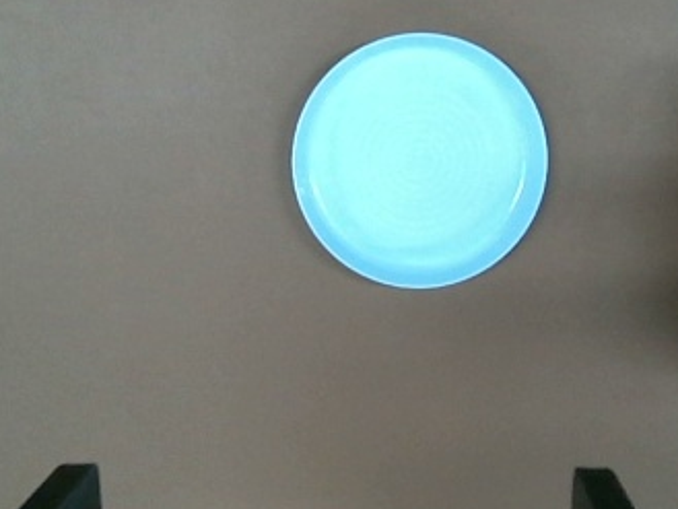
Give me the depth of the point at x=38, y=369. Answer in inches. Digits only.
Answer:
24.8
Give me the depth of the point at x=202, y=124. Answer in inches. Digits only.
Answer:
23.4
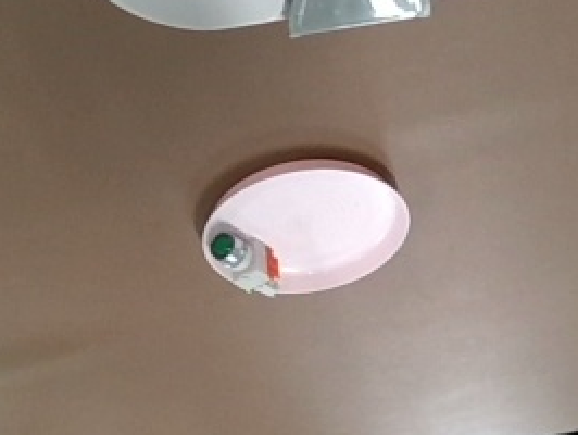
Give me the depth of the point at x=555, y=11. Answer in inches. Digits only.
Answer:
23.4
Give me the depth of the point at x=74, y=279. Answer in inches. Digits only.
Answer:
30.9
